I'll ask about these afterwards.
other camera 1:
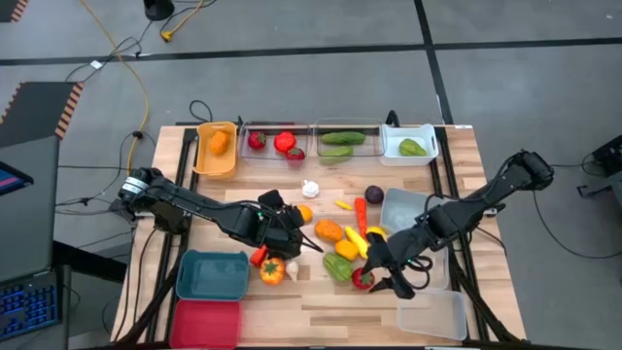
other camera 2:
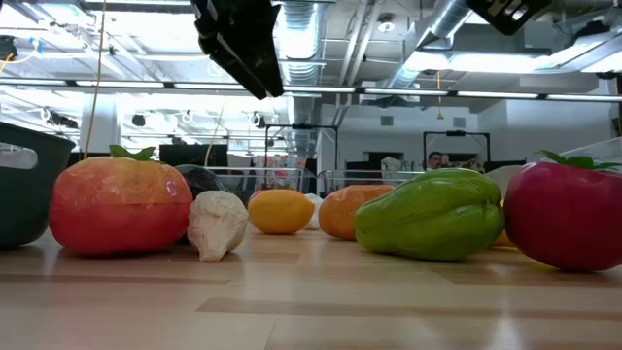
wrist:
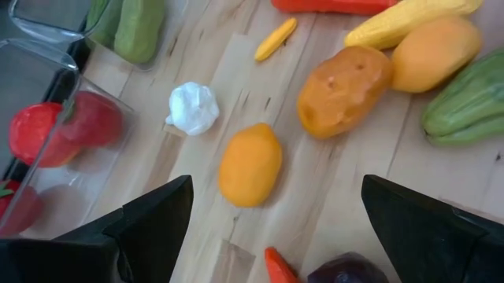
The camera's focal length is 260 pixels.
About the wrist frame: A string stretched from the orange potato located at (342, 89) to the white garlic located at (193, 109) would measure 14.8 cm.
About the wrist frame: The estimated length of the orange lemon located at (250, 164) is 8.2 cm.
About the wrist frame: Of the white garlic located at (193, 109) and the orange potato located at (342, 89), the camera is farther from the white garlic.
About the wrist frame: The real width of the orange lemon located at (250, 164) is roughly 5.3 cm.
